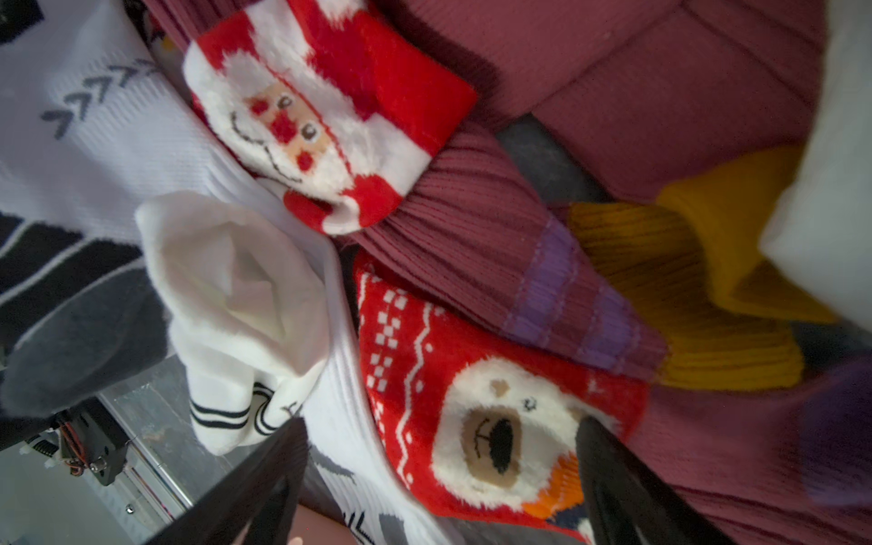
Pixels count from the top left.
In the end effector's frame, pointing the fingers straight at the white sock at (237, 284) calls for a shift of 6 cm to the left and 4 cm up.
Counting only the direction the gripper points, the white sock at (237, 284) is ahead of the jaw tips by 2 cm.
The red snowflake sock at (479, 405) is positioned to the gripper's right.
